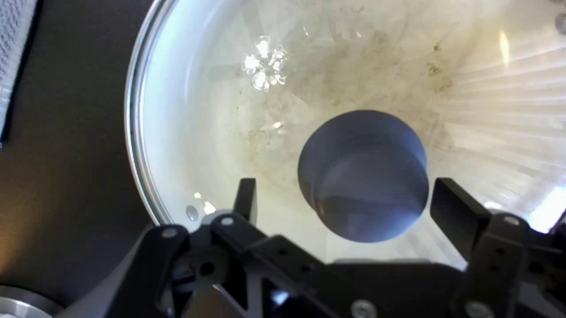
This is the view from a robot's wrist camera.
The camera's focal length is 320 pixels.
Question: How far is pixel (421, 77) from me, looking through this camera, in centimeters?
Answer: Estimated at 24.2 cm.

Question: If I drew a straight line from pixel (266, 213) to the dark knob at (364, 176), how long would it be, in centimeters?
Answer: Around 16.0 cm.

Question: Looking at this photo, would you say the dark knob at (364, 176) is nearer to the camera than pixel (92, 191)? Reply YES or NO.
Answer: YES

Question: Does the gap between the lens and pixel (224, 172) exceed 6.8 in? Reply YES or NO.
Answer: YES

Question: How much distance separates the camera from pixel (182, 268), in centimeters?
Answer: Maybe 10.4 cm.

